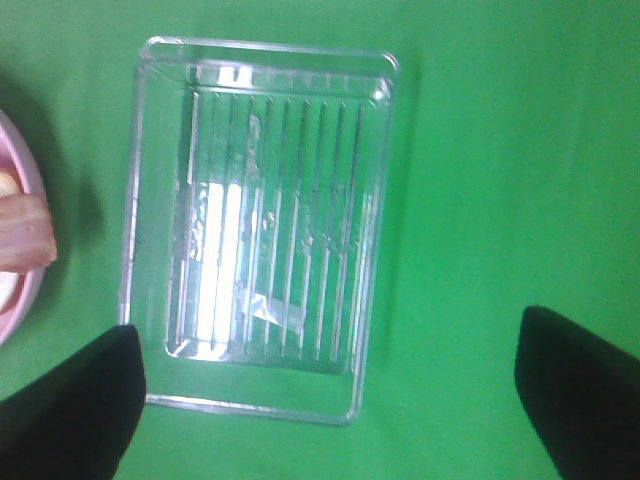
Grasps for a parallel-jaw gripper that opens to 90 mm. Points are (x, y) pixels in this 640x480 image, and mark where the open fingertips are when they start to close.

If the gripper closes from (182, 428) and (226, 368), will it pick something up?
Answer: Yes

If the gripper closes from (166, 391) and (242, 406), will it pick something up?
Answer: No

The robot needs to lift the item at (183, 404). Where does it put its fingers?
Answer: [[196, 418], [200, 378]]

